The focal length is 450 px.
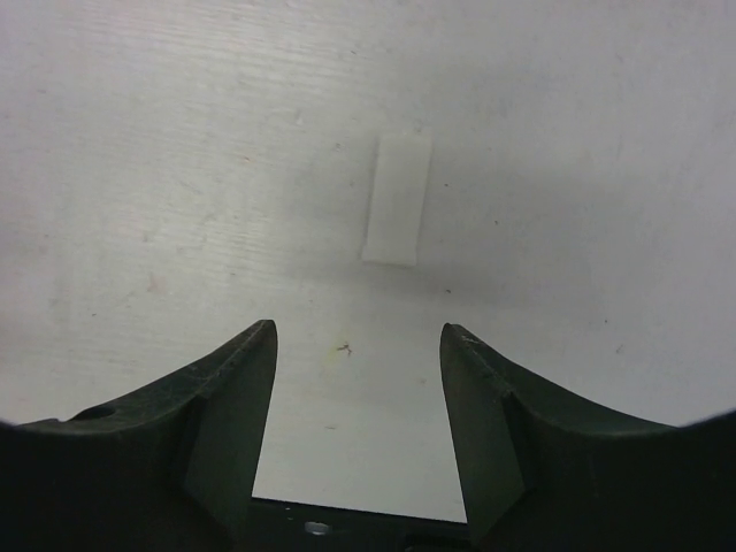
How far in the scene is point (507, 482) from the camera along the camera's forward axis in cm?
8.0

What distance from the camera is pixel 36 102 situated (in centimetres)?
19.7

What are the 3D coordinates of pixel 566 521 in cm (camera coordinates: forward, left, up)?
(6.3, -2.8, -3.5)

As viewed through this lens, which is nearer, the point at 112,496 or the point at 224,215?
the point at 112,496

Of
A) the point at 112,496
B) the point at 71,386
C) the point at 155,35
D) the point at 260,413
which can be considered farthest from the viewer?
the point at 71,386

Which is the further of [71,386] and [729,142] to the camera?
[71,386]

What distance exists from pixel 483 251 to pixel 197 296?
0.144 m

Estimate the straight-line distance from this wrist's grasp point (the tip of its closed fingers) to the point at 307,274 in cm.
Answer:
8.1

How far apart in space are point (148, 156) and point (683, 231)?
258 millimetres

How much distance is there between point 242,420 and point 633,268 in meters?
0.207

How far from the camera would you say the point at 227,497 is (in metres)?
0.096

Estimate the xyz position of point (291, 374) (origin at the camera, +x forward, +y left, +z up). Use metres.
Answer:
(0.240, 0.039, -0.053)

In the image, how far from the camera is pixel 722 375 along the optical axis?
0.247 metres

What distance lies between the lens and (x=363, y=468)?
0.260 meters

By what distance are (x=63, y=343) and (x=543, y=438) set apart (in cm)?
24.7

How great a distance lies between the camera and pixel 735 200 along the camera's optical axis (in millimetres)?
217

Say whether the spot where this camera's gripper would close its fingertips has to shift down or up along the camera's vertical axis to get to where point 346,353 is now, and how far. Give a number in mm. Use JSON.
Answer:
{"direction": "down", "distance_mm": 23}

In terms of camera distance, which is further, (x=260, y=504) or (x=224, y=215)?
(x=260, y=504)

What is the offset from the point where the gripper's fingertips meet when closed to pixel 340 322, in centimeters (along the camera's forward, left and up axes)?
(8.3, 1.0, -0.6)

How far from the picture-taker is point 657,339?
0.785 feet

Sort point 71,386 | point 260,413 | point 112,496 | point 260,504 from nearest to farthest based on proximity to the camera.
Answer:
point 112,496 → point 260,413 → point 71,386 → point 260,504

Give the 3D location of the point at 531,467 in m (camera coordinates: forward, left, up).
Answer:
(0.069, -0.025, -0.030)

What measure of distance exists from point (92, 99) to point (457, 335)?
18.7cm

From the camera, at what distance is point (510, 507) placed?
0.079 m

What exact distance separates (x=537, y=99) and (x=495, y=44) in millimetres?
31

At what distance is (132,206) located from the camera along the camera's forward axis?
21.1 cm

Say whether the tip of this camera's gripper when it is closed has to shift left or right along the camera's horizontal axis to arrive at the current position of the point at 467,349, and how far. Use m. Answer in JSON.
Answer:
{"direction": "right", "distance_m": 0.029}
